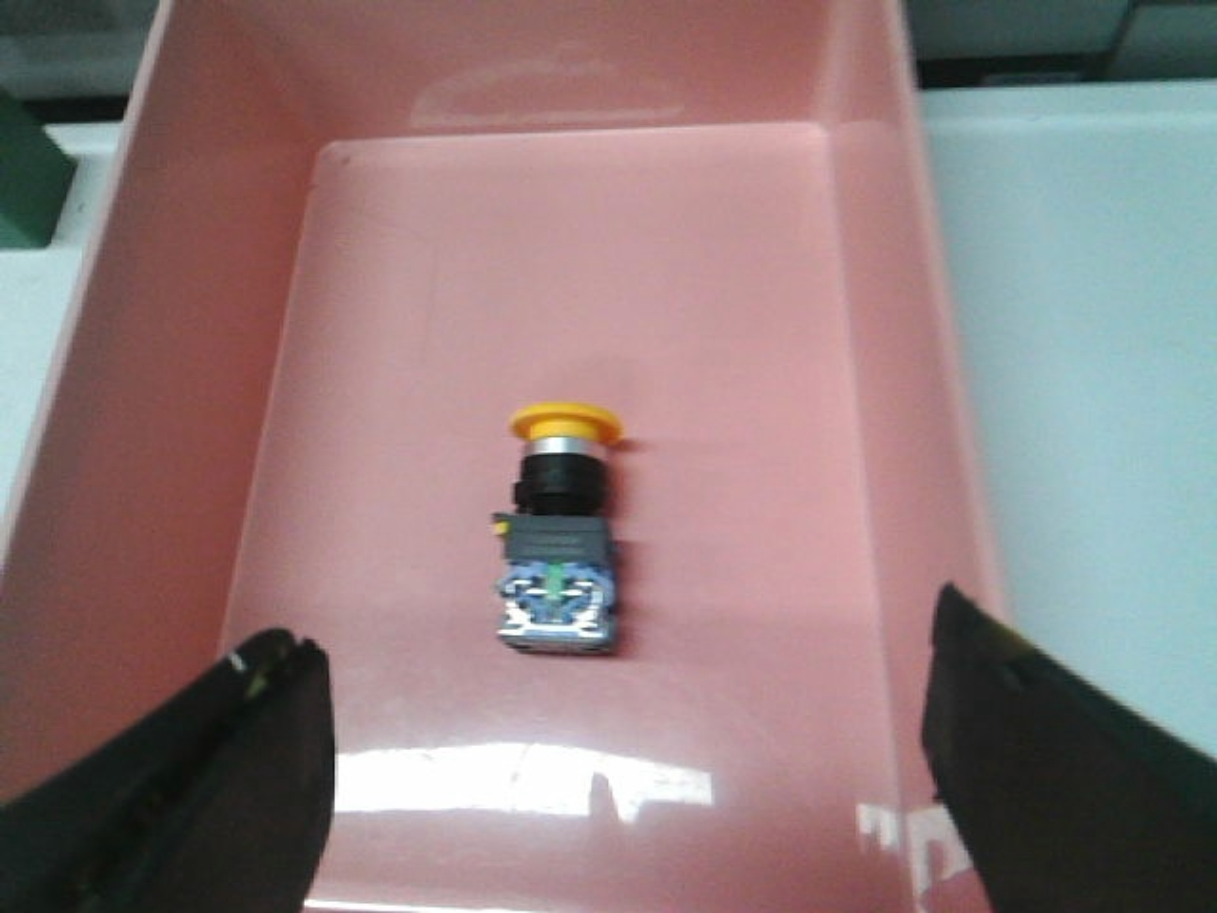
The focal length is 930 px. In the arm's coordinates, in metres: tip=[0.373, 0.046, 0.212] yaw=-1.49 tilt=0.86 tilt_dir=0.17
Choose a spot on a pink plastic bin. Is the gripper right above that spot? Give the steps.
Pink plastic bin: at (400, 223)
Where the gripper would land: (696, 838)
Gap right in the picture ≈ -0.107 m
Gap up in the picture ≈ 0.233 m
Picture right, in the arm's axes = (cos(yaw), sin(yaw)) = (cos(-1.49), sin(-1.49)) = (0.081, -0.997)
Picture up, in the arm's axes = (-sin(yaw), cos(yaw)) = (0.997, 0.081)
Move = gap right · picture right + gap up · picture up = -0.107 · (0.081, -0.997) + 0.233 · (0.997, 0.081) = (0.224, 0.126) m
Goal = tip + move = (0.373, 0.046) + (0.224, 0.126) = (0.597, 0.172) m
Length of the move = √(0.224² + 0.126²) = 0.257 m
Lined up (within 0.02 m)? 0.257 ≥ 0.02, so no
